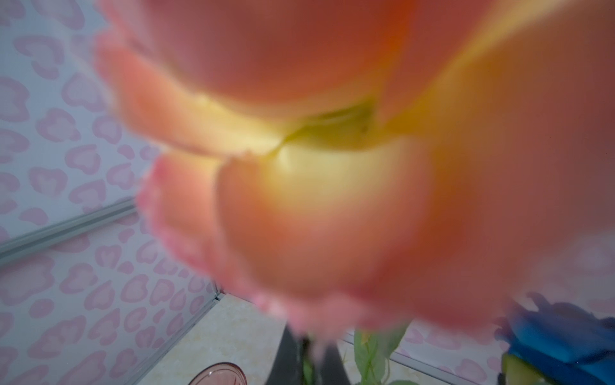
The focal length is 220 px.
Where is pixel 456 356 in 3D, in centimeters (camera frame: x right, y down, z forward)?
(34.6, 34.9, 49.2)

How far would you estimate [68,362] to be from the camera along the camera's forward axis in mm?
488

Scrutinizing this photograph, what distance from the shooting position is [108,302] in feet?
1.784

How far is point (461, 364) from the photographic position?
0.493 metres

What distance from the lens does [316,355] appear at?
65 millimetres

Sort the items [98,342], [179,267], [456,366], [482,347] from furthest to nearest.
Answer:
[179,267] → [98,342] → [456,366] → [482,347]

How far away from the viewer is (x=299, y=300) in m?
0.077

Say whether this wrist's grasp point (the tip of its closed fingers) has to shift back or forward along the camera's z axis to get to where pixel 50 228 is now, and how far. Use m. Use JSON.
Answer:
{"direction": "forward", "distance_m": 0.330}

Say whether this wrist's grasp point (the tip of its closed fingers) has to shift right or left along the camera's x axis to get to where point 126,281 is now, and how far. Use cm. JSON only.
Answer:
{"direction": "left", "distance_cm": 47.7}

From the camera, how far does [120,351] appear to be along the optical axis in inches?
22.62

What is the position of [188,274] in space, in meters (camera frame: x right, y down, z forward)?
(-0.397, 0.259, 0.732)

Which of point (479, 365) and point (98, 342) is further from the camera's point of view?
point (98, 342)

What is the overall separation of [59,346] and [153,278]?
0.204 m

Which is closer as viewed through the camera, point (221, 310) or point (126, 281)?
point (126, 281)

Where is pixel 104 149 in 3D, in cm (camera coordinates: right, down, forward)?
(-47.5, -9.7, 50.8)

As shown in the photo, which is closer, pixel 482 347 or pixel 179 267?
pixel 482 347

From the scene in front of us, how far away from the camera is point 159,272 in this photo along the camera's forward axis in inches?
25.48

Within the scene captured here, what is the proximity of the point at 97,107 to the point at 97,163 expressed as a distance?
0.119 metres

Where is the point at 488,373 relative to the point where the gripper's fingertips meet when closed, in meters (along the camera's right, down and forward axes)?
(0.402, 0.318, 0.376)

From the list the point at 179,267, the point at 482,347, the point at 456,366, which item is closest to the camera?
the point at 482,347

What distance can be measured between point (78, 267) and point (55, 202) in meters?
0.146

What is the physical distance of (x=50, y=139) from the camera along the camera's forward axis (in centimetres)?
43.4

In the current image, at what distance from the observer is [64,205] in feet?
1.505

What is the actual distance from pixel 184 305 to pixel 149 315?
11.1 centimetres

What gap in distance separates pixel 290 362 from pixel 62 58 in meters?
0.688

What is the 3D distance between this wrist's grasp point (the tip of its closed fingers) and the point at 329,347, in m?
0.029

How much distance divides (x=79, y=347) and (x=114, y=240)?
234mm
